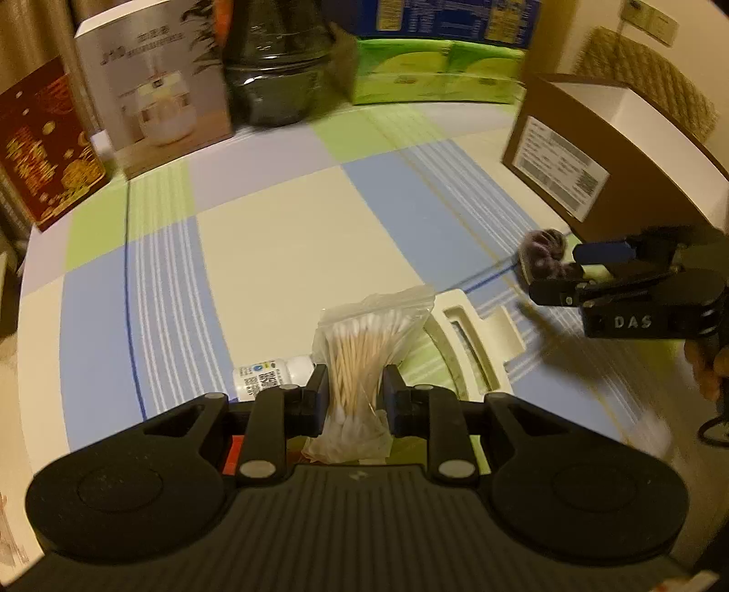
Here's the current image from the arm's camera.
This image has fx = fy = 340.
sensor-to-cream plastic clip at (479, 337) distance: 19.7 cm.
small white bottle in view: Yes.
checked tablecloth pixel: (283, 254)
